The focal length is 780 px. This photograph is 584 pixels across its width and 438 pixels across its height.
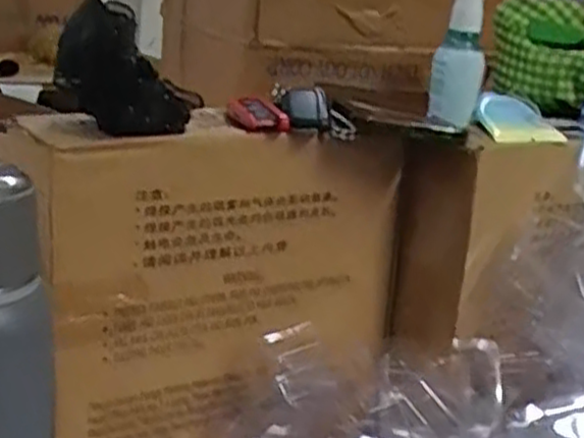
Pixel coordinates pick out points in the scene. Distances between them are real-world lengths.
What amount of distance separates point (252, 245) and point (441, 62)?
211 mm

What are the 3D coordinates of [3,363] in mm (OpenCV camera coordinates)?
(-153, 77, 412)

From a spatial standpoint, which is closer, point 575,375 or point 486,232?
point 575,375

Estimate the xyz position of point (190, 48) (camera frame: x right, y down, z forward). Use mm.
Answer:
(-144, -241, 1101)

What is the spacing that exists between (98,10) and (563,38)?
38.6cm

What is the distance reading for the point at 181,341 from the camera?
1.848 ft

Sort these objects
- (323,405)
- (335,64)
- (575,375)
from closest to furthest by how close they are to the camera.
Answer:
(575,375) → (323,405) → (335,64)

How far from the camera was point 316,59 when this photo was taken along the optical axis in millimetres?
776

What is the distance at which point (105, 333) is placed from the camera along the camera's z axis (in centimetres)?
53.1

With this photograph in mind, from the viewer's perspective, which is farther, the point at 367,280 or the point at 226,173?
the point at 367,280

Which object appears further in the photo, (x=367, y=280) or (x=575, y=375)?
(x=367, y=280)

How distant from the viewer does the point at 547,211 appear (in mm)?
615

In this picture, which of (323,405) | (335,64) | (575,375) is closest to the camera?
(575,375)

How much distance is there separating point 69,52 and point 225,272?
0.188 metres

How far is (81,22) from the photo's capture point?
0.503 meters

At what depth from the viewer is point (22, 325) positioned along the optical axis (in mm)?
397

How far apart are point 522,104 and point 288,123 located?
0.753 feet

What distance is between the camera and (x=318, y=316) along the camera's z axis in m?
0.615

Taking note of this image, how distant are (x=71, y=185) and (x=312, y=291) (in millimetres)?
203

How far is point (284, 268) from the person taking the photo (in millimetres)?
592

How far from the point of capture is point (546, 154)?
23.70 inches

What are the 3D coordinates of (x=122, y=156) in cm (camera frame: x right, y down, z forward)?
(-11.1, -4.1, 50.9)

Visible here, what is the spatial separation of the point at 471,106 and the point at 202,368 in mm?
296
